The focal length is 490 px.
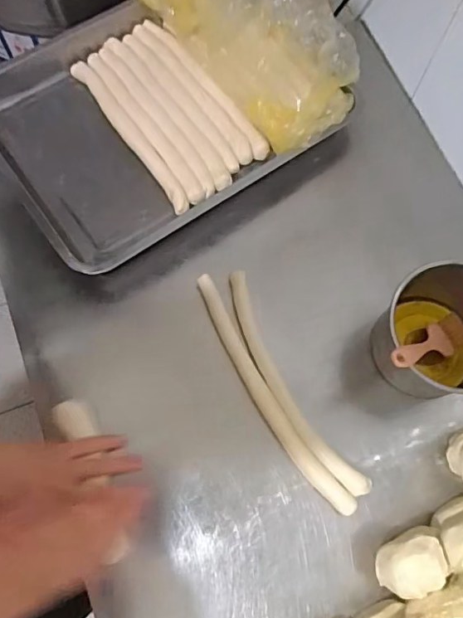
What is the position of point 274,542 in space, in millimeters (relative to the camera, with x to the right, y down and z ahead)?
(45, 248, 506)

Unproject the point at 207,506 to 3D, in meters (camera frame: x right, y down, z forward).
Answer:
(-0.027, 0.217, 0.524)

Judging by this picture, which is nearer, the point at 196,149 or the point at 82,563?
the point at 82,563

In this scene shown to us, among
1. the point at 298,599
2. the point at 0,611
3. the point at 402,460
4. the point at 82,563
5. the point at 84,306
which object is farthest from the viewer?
the point at 84,306

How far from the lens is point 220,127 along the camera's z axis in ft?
2.16

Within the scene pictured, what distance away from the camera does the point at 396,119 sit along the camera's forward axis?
2.328ft

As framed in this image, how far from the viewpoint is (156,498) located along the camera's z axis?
20.77 inches

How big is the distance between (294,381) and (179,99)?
415mm

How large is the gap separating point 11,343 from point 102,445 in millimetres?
999

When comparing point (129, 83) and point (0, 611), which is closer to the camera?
point (0, 611)

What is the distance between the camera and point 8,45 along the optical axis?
0.82 meters

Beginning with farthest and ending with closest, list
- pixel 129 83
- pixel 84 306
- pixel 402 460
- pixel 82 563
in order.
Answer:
pixel 129 83 → pixel 84 306 → pixel 402 460 → pixel 82 563

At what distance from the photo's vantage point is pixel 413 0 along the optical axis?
65.3 cm

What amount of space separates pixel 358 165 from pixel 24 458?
1.864ft

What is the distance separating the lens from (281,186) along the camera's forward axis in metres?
0.70

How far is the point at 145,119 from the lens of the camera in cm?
68.1

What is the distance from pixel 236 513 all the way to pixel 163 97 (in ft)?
1.80

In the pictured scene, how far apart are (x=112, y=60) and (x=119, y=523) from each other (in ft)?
2.03

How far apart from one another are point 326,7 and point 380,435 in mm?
510

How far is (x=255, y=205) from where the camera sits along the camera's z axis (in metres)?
0.69

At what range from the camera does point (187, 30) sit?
27.45 inches

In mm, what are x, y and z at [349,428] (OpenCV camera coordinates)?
(145, 149, 601)

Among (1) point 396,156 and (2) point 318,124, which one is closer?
(2) point 318,124
